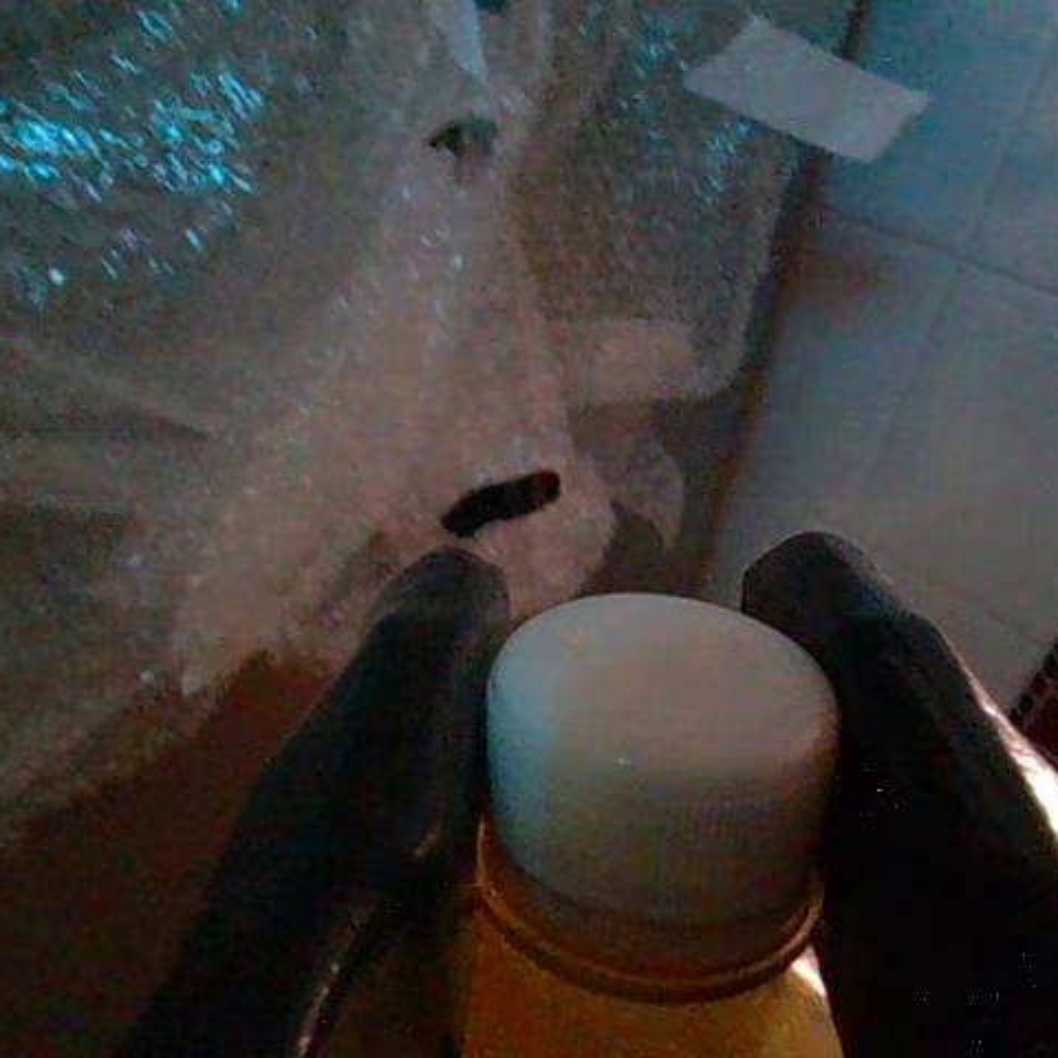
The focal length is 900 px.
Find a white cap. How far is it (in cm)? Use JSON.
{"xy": [664, 732], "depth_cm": 6.4}
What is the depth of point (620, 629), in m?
0.076
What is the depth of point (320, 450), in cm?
25.0
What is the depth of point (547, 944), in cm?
6.9
